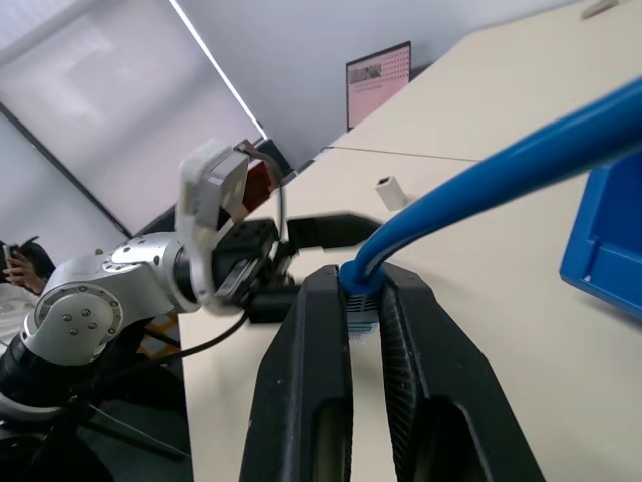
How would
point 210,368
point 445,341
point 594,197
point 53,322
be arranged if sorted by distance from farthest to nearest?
point 210,368
point 53,322
point 594,197
point 445,341

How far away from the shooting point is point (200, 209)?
0.717 feet

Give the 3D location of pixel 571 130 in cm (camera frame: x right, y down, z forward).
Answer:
(2.8, -1.2, 4.3)

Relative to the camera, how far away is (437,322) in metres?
0.070

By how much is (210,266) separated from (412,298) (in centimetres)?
17.3

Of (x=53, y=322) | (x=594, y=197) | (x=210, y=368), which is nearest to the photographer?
(x=594, y=197)

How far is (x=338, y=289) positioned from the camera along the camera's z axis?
81 mm

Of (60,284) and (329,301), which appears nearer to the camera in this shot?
(329,301)

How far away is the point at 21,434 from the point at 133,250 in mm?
148

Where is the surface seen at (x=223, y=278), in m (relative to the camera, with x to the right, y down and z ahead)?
(-0.054, 0.022, 0.229)

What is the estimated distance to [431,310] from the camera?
0.073 meters

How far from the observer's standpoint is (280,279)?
0.799 feet

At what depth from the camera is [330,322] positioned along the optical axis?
70 millimetres

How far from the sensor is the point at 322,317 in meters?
0.071

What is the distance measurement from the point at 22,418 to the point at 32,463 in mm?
36

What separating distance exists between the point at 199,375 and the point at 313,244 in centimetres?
21.1

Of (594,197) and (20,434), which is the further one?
(20,434)

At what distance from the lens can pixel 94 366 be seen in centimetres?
28.2

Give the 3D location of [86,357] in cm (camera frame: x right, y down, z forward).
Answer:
(-15.7, 8.0, 26.8)

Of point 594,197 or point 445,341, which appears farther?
point 594,197

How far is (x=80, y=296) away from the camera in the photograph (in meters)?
0.247

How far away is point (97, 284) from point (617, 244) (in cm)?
29.3

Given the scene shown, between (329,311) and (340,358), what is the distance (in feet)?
0.037
